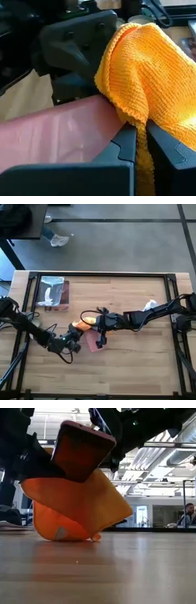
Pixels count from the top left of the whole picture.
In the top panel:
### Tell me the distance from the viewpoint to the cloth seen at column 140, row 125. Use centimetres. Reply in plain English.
From where the picture was taken, the cloth seen at column 140, row 125 is about 9.0 centimetres away.

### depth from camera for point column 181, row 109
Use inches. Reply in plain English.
From the viewpoint of this photo, point column 181, row 109 is 3.7 inches away.

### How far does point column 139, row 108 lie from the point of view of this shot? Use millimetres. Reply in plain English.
Seen from the camera, point column 139, row 108 lies at a depth of 93 millimetres.

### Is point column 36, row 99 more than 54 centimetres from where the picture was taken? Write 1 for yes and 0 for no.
0

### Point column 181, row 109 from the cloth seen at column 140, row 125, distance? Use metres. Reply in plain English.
Going straight from point column 181, row 109 to the cloth seen at column 140, row 125 covers 0.027 metres.

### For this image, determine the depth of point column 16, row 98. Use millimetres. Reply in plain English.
Point column 16, row 98 appears at a camera distance of 314 millimetres.

